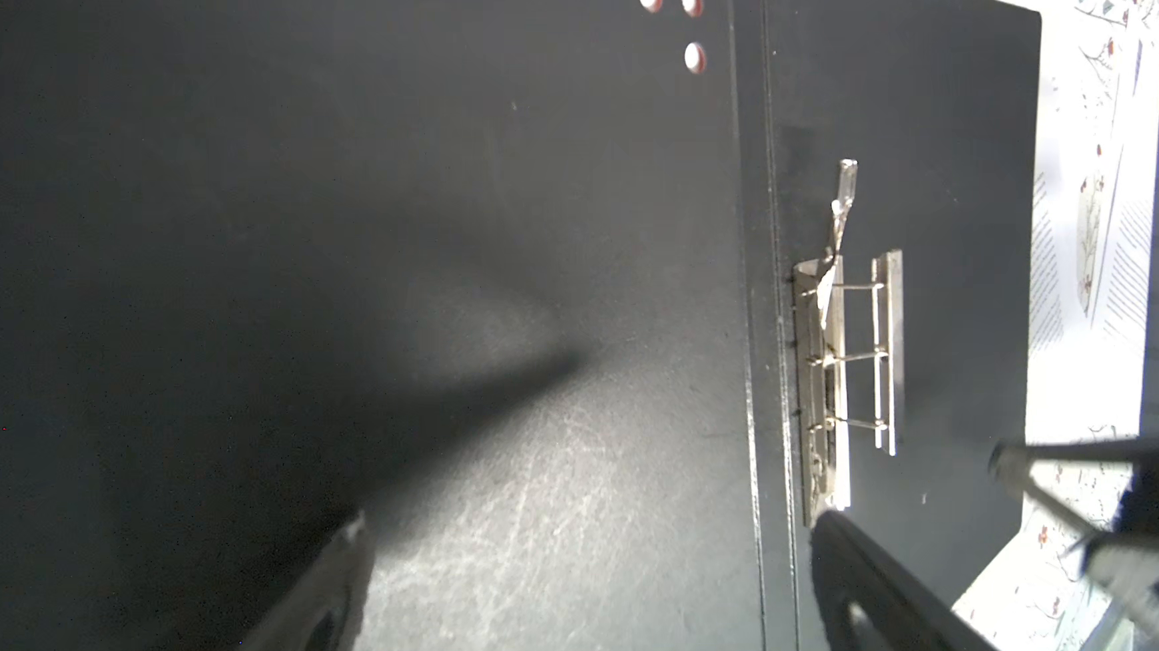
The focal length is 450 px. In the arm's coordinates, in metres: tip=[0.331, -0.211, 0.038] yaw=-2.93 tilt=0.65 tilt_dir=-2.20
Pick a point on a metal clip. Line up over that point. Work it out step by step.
Metal clip: at (822, 289)
Where the gripper would land: (536, 487)
Gap right in the image: about 0.114 m
Gap up in the image: about 0.044 m
Image right, in the arm's axes = (cos(yaw), sin(yaw)) = (cos(-2.93), sin(-2.93)) = (-0.978, -0.210)
Image up, in the arm's axes = (-sin(yaw), cos(yaw)) = (0.210, -0.978)
Move = gap right * image right + gap up * image up = 0.114 * (-0.978, -0.210) + 0.044 * (0.210, -0.978) = (-0.102, -0.067) m
New position = tip + move = (0.331, -0.211) + (-0.102, -0.067) = (0.229, -0.278) m
Length of the move = sqrt((-0.102)^2 + (-0.067)^2) = 0.122 m
Lined up already (within 0.02 m)? 0.122 >= 0.02, so no
